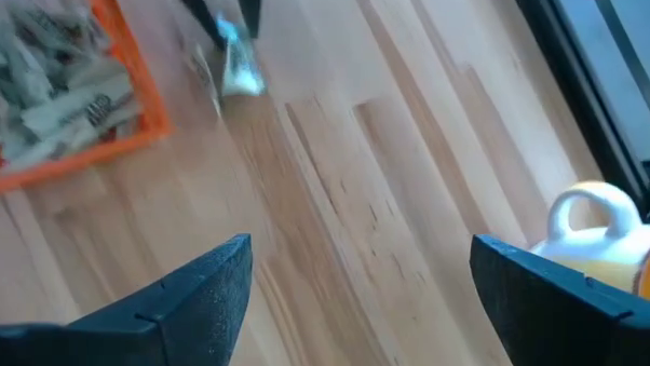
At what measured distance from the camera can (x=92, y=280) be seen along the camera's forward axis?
0.224m

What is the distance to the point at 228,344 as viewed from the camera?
0.088 meters

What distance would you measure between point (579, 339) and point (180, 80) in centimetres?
25.9

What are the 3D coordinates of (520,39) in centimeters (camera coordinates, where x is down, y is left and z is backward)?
(-12.6, -17.2, -30.3)

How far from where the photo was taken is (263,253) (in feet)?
0.804

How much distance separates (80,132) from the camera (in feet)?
0.737

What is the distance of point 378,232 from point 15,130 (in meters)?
0.245

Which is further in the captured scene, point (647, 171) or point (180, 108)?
point (647, 171)

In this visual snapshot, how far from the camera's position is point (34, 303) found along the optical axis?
0.217 m

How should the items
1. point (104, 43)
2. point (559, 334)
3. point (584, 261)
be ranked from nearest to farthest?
point (559, 334) → point (584, 261) → point (104, 43)

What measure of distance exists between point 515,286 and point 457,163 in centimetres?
20.9

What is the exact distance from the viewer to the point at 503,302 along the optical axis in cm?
8.8

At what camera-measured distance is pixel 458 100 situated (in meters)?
0.286

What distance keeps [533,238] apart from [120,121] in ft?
1.065

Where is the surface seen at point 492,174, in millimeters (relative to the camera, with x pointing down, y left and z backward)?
(-7, -138, -284)

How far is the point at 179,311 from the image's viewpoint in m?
0.065

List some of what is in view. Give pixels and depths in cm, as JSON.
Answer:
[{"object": "tray", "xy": [64, 90], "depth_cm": 22.4}]

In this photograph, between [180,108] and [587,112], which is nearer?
[180,108]
